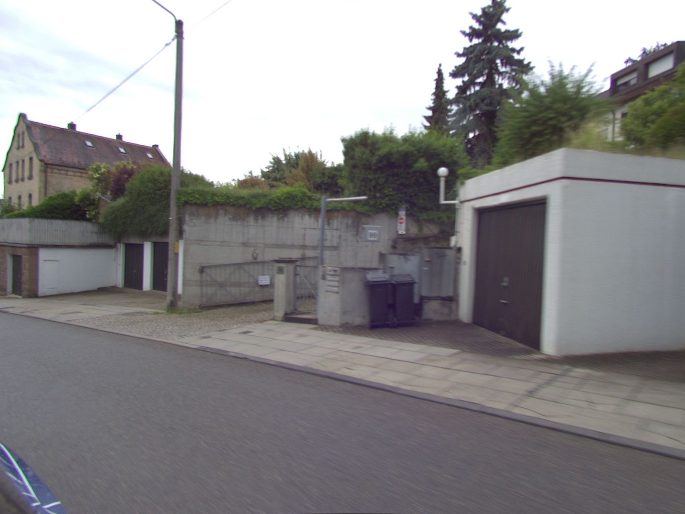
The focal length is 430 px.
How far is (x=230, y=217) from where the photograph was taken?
40.6 feet

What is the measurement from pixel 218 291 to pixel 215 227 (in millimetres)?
1800

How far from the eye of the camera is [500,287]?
24.9 feet

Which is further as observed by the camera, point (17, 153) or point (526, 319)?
point (17, 153)

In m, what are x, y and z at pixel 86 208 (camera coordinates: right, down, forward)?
(-17.10, -3.16, 29.19)

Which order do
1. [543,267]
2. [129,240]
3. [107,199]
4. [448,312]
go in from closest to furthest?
1. [543,267]
2. [448,312]
3. [129,240]
4. [107,199]

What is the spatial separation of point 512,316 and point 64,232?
2271 cm

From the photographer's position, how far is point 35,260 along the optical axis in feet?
69.3

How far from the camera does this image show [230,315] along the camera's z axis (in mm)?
10838

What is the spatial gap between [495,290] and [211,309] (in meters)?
7.64

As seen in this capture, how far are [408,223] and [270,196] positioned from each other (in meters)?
4.26

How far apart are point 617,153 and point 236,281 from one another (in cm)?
981

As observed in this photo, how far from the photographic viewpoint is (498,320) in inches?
295

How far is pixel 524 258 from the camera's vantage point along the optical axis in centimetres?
686

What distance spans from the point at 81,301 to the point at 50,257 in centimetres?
646

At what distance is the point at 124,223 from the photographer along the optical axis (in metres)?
22.0

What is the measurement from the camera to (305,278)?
952 cm

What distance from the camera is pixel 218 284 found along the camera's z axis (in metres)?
12.4

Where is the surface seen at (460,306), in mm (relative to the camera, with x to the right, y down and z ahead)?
(2474, 1009, 8851)

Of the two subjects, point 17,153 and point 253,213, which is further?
point 17,153

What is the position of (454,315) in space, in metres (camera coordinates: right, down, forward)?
(2.37, 1.19, 8.89)

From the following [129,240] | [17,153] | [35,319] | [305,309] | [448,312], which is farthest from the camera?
[17,153]

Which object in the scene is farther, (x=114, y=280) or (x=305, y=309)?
(x=114, y=280)
